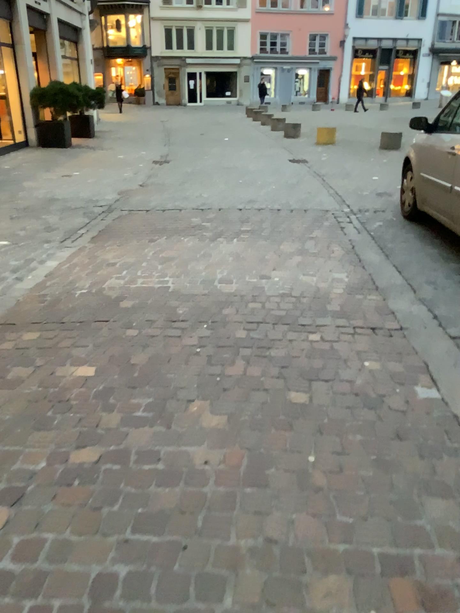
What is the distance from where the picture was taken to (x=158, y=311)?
10.7ft

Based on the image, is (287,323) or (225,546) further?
(287,323)

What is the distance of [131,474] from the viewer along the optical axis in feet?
6.08

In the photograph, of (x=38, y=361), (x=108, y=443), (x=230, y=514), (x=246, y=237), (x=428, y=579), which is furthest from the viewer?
(x=246, y=237)

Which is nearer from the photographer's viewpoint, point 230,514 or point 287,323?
point 230,514

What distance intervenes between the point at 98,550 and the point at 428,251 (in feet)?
13.1

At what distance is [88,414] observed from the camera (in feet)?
7.25

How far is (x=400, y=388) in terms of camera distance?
2.47 meters

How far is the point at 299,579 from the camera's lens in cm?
146

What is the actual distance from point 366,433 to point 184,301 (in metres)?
1.66

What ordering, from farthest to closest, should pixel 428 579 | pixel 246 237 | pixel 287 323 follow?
pixel 246 237 > pixel 287 323 > pixel 428 579

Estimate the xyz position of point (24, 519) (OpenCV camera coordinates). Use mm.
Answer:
(-674, 723, 1661)

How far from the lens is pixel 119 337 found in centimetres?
291

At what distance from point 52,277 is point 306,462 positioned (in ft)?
9.00

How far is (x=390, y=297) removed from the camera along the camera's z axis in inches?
142

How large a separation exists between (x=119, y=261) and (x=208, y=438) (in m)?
2.55

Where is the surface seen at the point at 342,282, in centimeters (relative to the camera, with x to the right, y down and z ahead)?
(86, -13, 384)

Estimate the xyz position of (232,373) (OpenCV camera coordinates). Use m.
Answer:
(0.02, 0.37, 2.54)

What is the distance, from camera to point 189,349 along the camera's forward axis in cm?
277

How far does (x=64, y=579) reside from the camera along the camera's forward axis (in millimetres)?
1445

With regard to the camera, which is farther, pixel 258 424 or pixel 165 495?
pixel 258 424

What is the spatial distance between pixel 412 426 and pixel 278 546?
0.91 m

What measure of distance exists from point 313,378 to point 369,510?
87 cm
